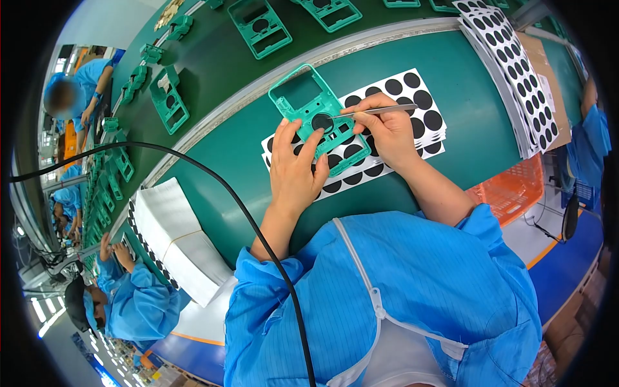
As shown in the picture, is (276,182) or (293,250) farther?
(293,250)

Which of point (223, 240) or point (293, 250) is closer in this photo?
point (293, 250)

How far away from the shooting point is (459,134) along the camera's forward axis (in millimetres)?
260

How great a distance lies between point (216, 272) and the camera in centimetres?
35.6

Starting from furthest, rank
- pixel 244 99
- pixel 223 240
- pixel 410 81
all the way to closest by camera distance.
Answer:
pixel 223 240
pixel 244 99
pixel 410 81

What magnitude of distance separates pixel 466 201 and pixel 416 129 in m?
0.138

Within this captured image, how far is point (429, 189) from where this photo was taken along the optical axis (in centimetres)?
25.0

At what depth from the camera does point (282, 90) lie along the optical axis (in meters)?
0.308

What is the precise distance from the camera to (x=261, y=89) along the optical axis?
12.52 inches

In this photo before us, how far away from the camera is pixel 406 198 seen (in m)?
0.318

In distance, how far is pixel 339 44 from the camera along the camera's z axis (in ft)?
0.890

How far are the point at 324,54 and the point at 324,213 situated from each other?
0.953ft

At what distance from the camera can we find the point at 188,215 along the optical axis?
0.398m

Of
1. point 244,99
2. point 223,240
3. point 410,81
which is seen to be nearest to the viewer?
point 410,81

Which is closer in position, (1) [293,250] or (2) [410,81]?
(2) [410,81]

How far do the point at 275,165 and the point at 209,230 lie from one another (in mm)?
263

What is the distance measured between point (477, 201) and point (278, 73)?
0.776 meters

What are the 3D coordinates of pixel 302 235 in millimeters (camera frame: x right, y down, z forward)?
(-22, 65, 373)

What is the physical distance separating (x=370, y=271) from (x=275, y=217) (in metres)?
0.172

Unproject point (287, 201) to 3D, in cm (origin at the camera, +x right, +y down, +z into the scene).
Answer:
(-4.1, 0.1, 30.7)

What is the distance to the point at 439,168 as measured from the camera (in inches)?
11.19

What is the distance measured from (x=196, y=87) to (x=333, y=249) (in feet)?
1.502

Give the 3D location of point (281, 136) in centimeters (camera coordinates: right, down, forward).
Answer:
(-4.5, -9.0, 26.8)
